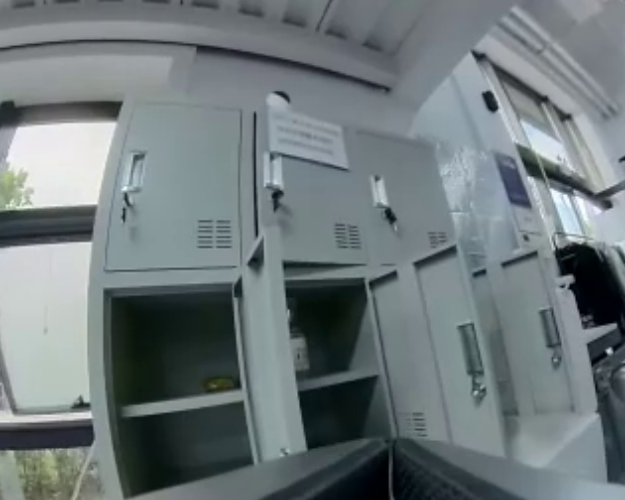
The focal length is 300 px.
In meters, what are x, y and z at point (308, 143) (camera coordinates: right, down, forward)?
(-0.016, -0.277, 0.794)

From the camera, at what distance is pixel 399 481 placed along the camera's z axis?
3.27 inches

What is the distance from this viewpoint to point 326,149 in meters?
0.815

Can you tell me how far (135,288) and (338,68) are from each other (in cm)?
171.5

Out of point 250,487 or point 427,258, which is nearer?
point 250,487

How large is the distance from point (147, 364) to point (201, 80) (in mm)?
1330

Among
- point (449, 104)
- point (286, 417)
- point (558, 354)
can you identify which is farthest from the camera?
point (449, 104)

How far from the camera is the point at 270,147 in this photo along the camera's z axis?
0.732 metres

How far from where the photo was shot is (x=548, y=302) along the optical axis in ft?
1.874

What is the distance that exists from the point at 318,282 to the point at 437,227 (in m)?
0.422

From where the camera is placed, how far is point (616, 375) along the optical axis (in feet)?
0.400

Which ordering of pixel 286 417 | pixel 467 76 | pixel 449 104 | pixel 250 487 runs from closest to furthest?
pixel 250 487 → pixel 286 417 → pixel 449 104 → pixel 467 76

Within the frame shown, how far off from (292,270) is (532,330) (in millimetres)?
600

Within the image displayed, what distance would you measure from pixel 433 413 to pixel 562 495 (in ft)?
1.843

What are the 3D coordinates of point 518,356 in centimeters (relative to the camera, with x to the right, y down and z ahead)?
(51.3, 26.3, 60.9)

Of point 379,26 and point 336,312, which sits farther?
point 379,26

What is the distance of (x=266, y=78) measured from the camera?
1.603 metres

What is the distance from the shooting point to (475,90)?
8.041 feet

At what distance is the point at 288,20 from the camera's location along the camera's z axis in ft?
5.420

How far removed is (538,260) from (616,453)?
85.8 centimetres

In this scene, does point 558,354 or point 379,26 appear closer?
point 558,354

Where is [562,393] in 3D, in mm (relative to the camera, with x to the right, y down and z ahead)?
(578, 335, 499)

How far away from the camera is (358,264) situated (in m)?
0.712
